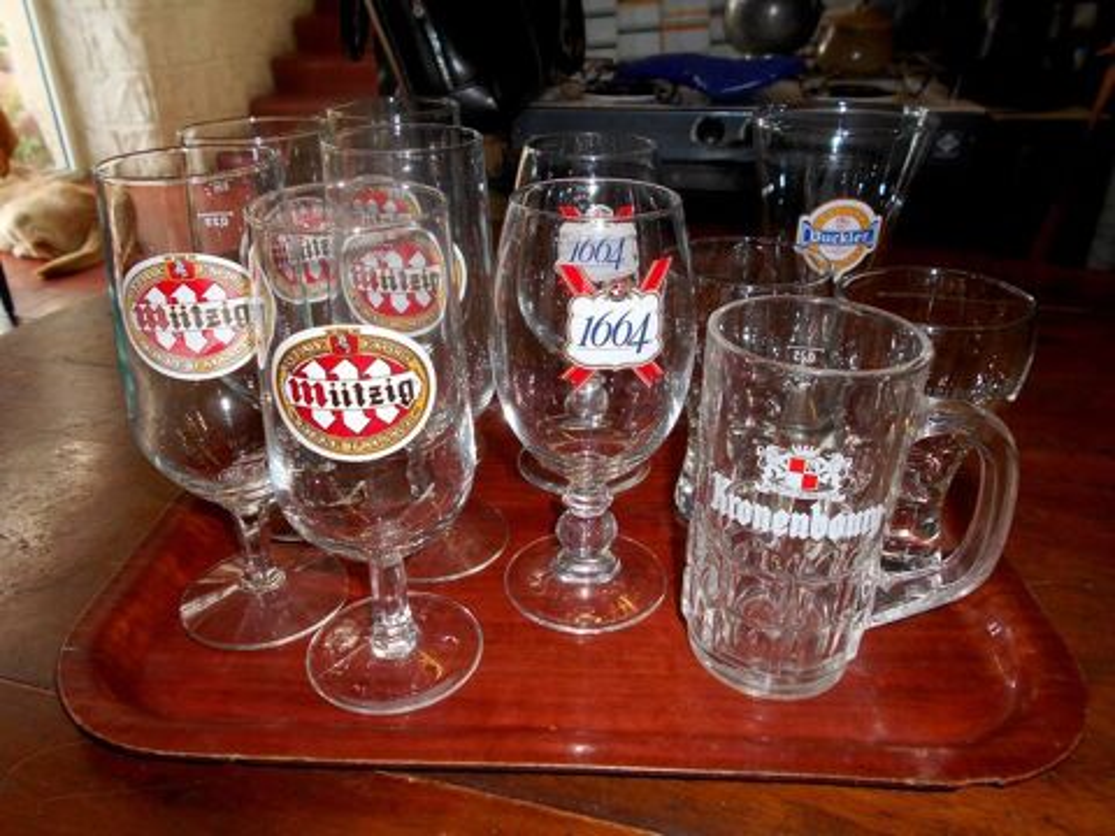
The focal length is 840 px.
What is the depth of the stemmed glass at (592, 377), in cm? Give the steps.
Endpoints: (592, 176), (592, 633)
Physical size ~ 17.1 cm
Size in pixels = 633 - 176 = 457 px
Distance = focal length * physical size / size in pixels = 840 * 17.1 / 457 = 31.4 cm
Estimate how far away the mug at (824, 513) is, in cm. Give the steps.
Endpoints: (809, 296), (809, 698)
Physical size ~ 13.7 cm
Size in pixels = 698 - 296 = 402 px
Distance = focal length * physical size / size in pixels = 840 * 13.7 / 402 = 28.6 cm
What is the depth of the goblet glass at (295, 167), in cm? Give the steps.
Endpoints: (282, 115), (282, 542)
Physical size ~ 18.4 cm
Size in pixels = 542 - 115 = 427 px
Distance = focal length * physical size / size in pixels = 840 * 18.4 / 427 = 36.2 cm
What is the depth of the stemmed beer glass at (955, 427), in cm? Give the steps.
Endpoints: (923, 266), (957, 599)
Physical size ~ 13.7 cm
Size in pixels = sqrt((957 - 923)**2 + (599 - 266)**2) = 335 px
Distance = focal length * physical size / size in pixels = 840 * 13.7 / 335 = 34.4 cm
